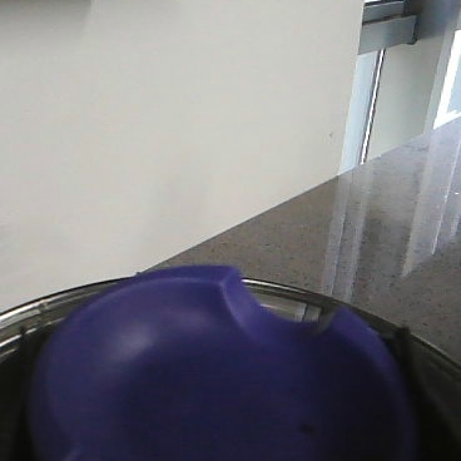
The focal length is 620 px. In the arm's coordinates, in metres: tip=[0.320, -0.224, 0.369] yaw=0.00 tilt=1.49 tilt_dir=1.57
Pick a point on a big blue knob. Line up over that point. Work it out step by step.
Big blue knob: at (221, 412)
Going straight down, the gripper lands at: (219, 374)
Gap right in the image ≈ 0.000 m
Gap up in the image ≈ -0.023 m
Image right, in the arm's axes = (cos(yaw), sin(yaw)) = (cos(0.00), sin(0.00)) = (1.000, 0.000)
Image up, in the arm's axes = (-sin(yaw), cos(yaw)) = (0.000, 1.000)
Move = gap right × image right + gap up × image up = 0.000 × (1.000, 0.000) + (-0.023) × (0.000, 1.000) = (0.000, -0.023) m
Target = tip + move = (0.320, -0.224) + (0.000, -0.023) = (0.320, -0.247) m
Length of the move = √(0.000² + (-0.023)²) = 0.023 m
Lined up to begin with (within 0.02 m)? 0.023 ≥ 0.02, so no
